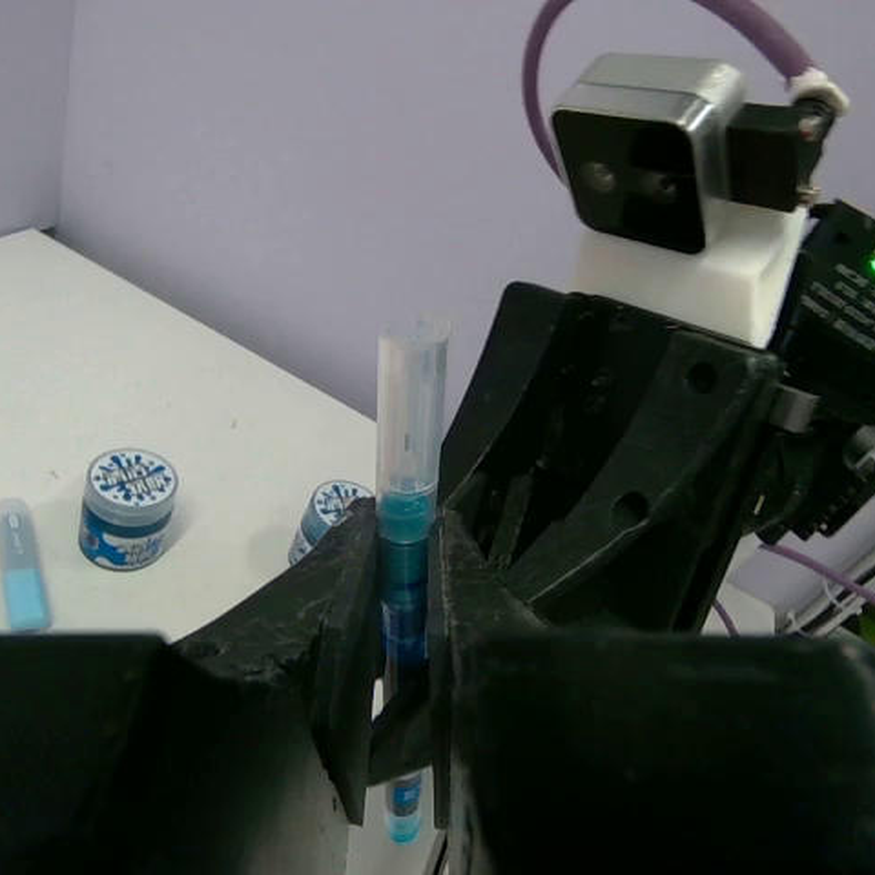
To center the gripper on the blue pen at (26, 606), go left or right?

Left.

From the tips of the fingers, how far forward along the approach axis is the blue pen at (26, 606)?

Roughly 13 centimeters.

